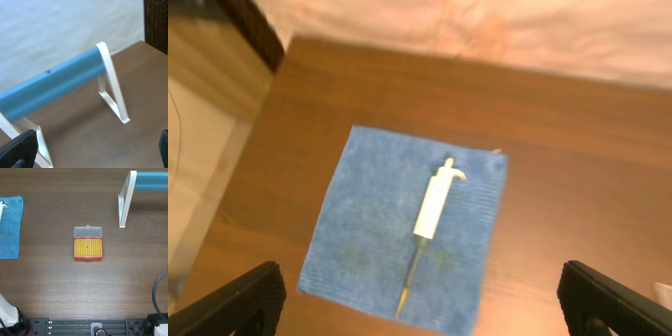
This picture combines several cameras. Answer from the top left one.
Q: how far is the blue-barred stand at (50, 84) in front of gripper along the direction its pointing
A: 23.9 centimetres or so.
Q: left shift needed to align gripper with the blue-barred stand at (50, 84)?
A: yes
